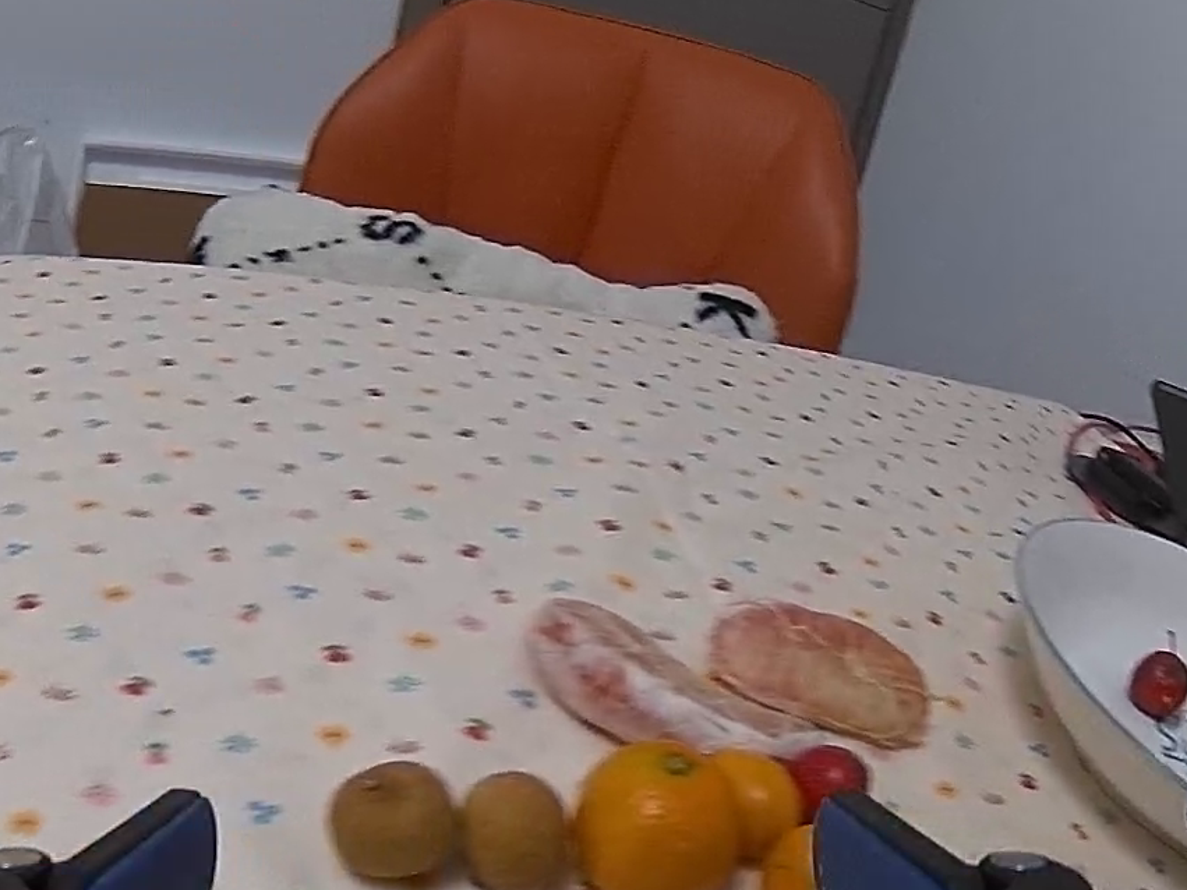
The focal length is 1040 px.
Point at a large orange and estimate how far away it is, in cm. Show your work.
Location: (657, 818)
Edges: (575, 826), (738, 826)
Span in the image = 738 - 575 = 163 px
Real span ~ 3.6 cm
Depth = focal length * real span / span in the image = 1040 * 3.6 / 163 = 23.0 cm
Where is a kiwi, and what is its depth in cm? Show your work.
Location: (394, 823)
Edges: (332, 839), (452, 805)
Span in the image = sqrt((452 - 332)**2 + (839 - 805)**2) = 125 px
Real span ~ 2.7 cm
Depth = focal length * real span / span in the image = 1040 * 2.7 / 125 = 22.5 cm
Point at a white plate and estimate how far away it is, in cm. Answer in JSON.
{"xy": [1099, 590], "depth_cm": 37.4}
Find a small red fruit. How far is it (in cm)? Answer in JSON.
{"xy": [827, 767], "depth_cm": 25.1}
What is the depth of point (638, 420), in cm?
46.0
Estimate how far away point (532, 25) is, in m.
0.845
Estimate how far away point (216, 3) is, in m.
1.443
